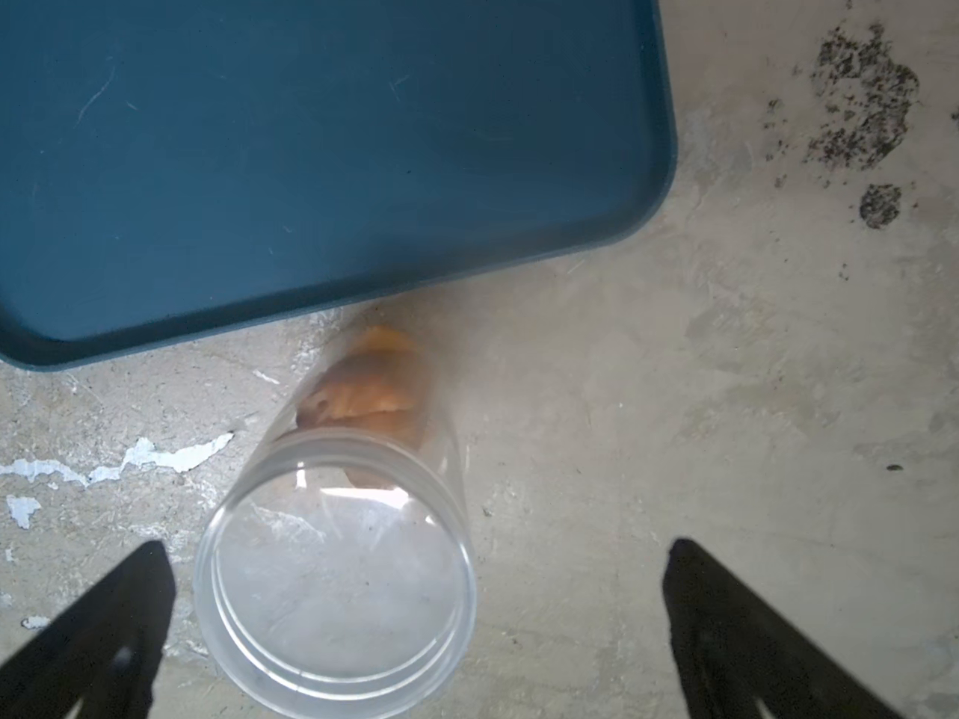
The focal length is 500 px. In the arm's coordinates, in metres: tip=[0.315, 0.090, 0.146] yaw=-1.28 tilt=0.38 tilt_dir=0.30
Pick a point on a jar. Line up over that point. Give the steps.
Jar: pixel (336, 613)
Spot straight below the gripper: (417, 523)
Error right in the picture ≈ -0.018 m
Error up in the picture ≈ -0.023 m
Picture right, in the arm's axes = (cos(yaw), sin(yaw)) = (cos(-1.28), sin(-1.28)) = (0.287, -0.958)
Picture up, in the arm's axes = (-sin(yaw), cos(yaw)) = (0.958, 0.287)
Move = error right × picture right + error up × picture up = -0.018 × (0.287, -0.958) + (-0.023) × (0.958, 0.287) = (-0.027, 0.011) m
Goal = tip + move = (0.315, 0.090) + (-0.027, 0.011) = (0.288, 0.101) m
Distance to move = √((-0.027)² + 0.011²) = 0.029 m
Lined up to begin with (within 0.02 m)? 0.029 ≥ 0.02, so no
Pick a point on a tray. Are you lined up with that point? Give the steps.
Tray: pixel (243, 72)
Spot straight below the gripper: (417, 523)
Error right in the picture ≈ -0.074 m
Error up in the picture ≈ 0.125 m
Picture right, in the arm's axes = (cos(yaw), sin(yaw)) = (cos(-1.28), sin(-1.28)) = (0.287, -0.958)
Picture up, in the arm's axes = (-sin(yaw), cos(yaw)) = (0.958, 0.287)
Move = error right × picture right + error up × picture up = -0.074 × (0.287, -0.958) + 0.125 × (0.958, 0.287) = (0.099, 0.107) m
Goal = tip + move = (0.315, 0.090) + (0.099, 0.107) = (0.414, 0.197) m
Distance to move = √(0.099² + 0.107²) = 0.146 m
Lined up (within 0.02 m)? 0.146 ≥ 0.02, so no
